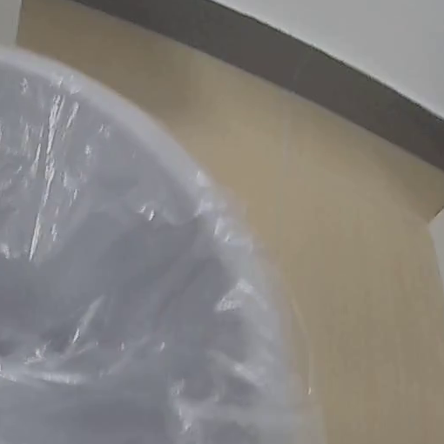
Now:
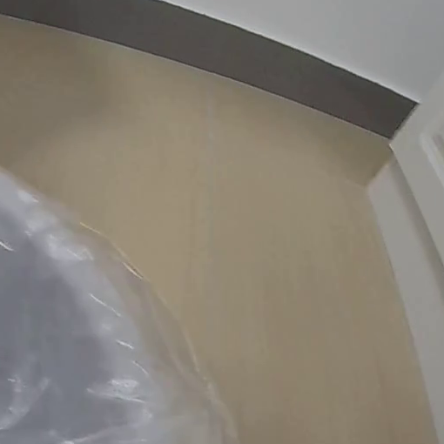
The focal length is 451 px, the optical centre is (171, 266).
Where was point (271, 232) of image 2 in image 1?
[333, 250]
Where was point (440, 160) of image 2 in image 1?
out of view
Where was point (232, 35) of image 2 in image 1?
[315, 57]
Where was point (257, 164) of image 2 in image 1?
[326, 184]
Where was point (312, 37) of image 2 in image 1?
[393, 69]
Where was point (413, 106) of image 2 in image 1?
out of view
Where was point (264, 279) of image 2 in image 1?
[321, 294]
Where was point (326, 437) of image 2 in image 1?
out of view
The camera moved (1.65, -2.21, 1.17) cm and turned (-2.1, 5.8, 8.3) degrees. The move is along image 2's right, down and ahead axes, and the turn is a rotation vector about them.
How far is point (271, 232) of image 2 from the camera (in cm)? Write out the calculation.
Same point in image 1: (333, 250)
Lens distortion: too large to triangulate
Estimated depth: about 54.4 cm
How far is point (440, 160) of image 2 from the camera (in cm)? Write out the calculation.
Same point in image 1: out of view, so can't triangulate
Estimated depth: about 50.2 cm
